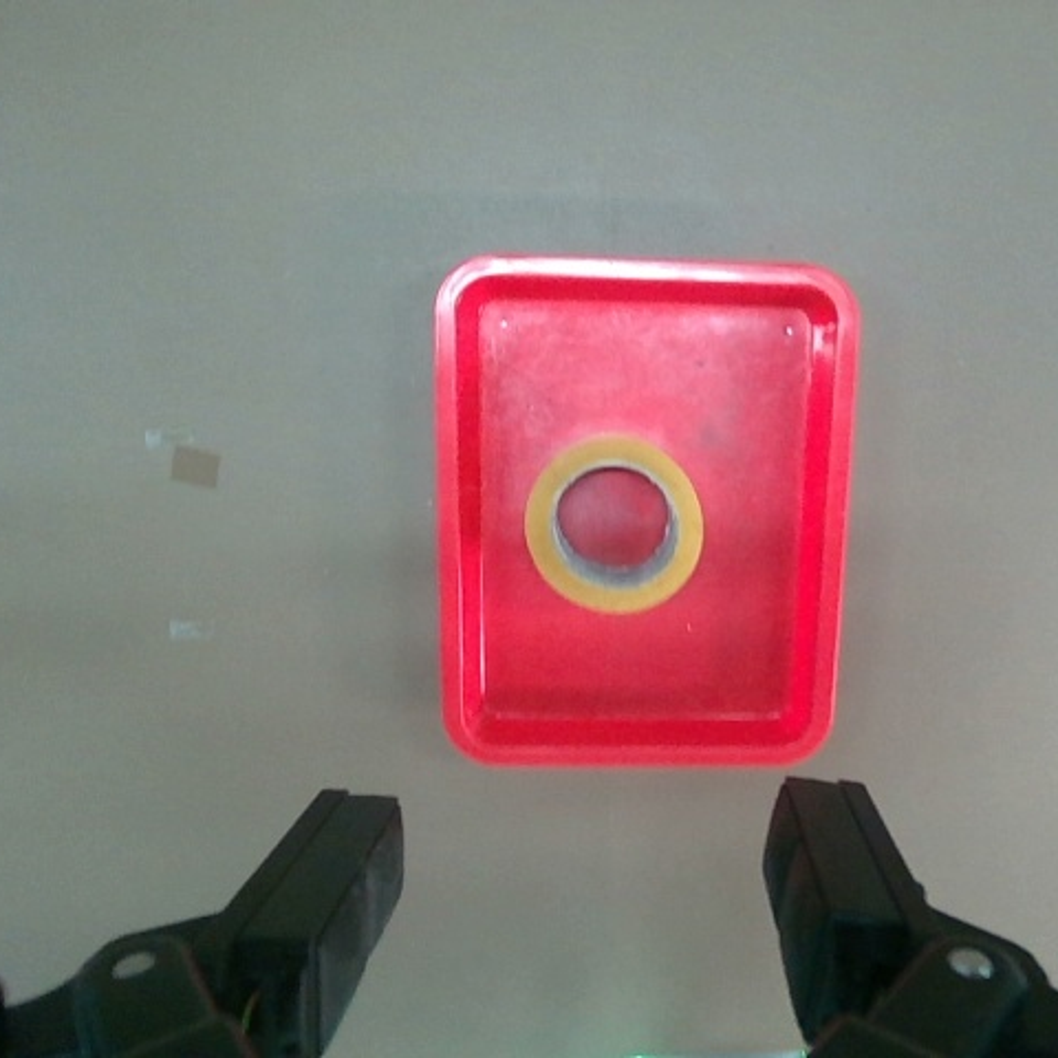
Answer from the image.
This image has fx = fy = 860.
Q: Looking at the red tray at x=646, y=413, how wide is it?
A: Somewhere near 263 millimetres.
Q: How wide is the tape at x=611, y=589 from the gripper's point of view?
A: Around 110 millimetres across.
Q: Estimate how far from the lens the red tray at x=646, y=413 is.
A: It's about 567 millimetres away.
Q: If I'm looking through this camera, how far away is the tape at x=611, y=589?
A: That's 543 millimetres.
